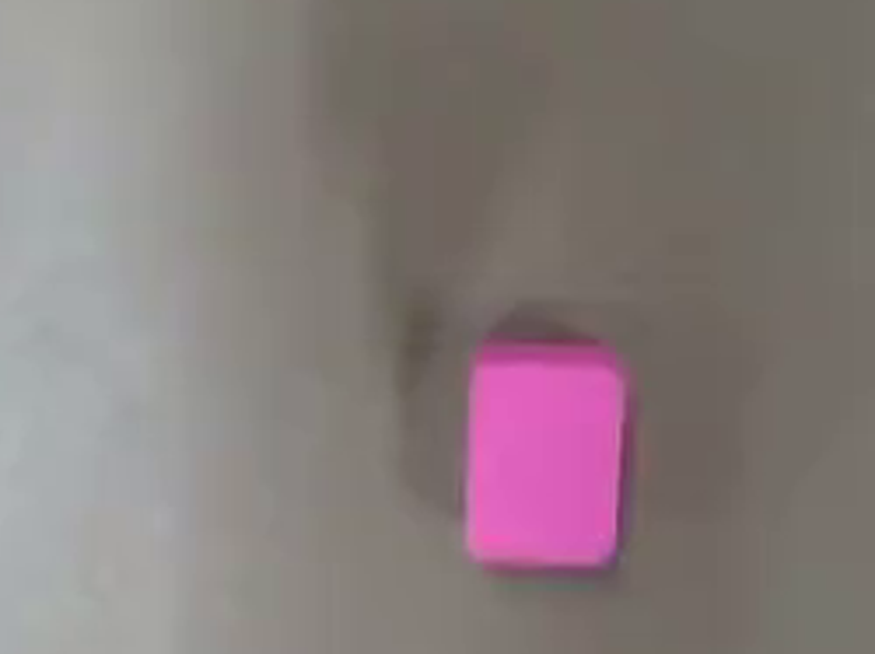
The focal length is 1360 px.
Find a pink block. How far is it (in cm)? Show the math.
Position in the image: (544, 449)
Edge pixels: (547, 344), (547, 568)
Span in the image = 568 - 344 = 224 px
Physical span ~ 3.5 cm
Distance = focal length * physical span / span in the image = 1360 * 3.5 / 224 = 21.2 cm
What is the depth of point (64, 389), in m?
0.224
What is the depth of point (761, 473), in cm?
22.2
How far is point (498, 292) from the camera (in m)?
0.216
